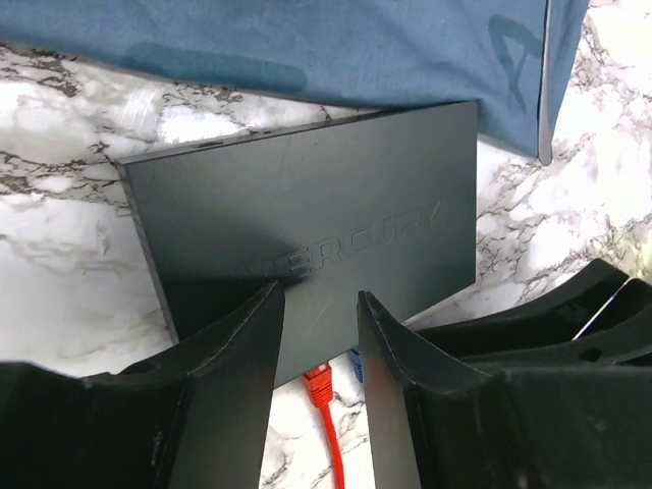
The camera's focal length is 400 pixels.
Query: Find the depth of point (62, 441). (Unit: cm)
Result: about 3.9 cm
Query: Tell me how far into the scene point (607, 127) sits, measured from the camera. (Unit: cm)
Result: about 32.0 cm
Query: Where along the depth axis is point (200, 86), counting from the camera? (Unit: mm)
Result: about 145 mm
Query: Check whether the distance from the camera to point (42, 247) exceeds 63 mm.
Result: yes
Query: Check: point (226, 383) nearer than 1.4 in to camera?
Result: no
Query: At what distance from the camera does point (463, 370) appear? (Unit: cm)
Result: about 7.4 cm
